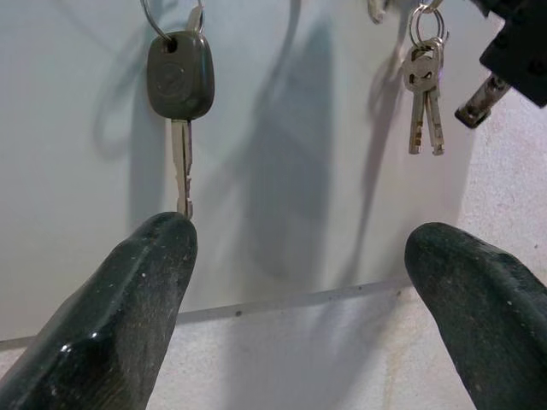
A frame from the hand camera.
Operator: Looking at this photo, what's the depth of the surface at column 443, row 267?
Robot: 8.5 centimeters
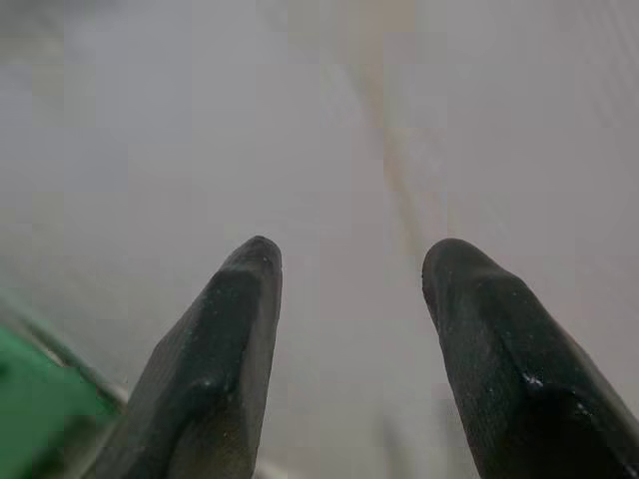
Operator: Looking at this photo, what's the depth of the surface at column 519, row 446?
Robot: 6.1 centimeters
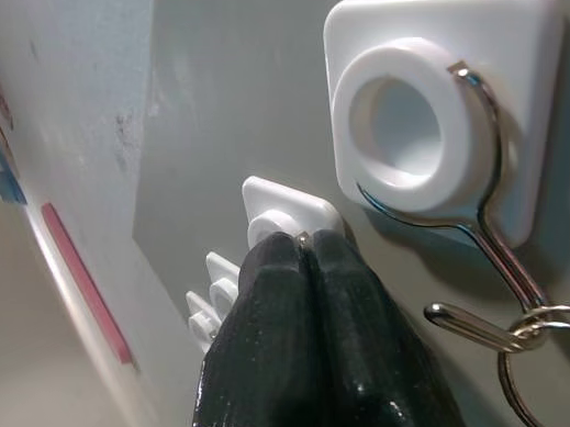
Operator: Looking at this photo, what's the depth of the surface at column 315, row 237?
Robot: 10.3 centimeters
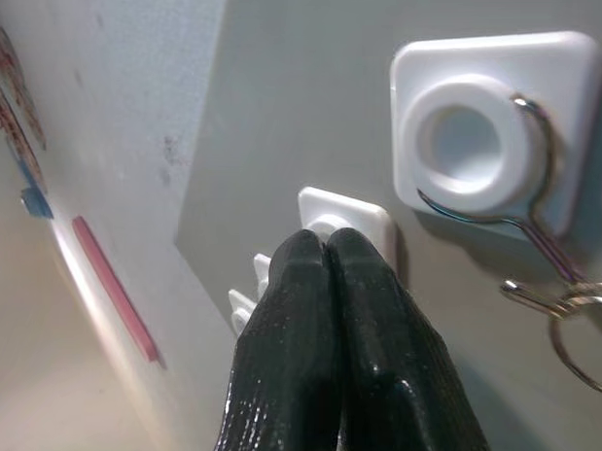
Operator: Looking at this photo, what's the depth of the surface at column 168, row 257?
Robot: 32.8 centimeters
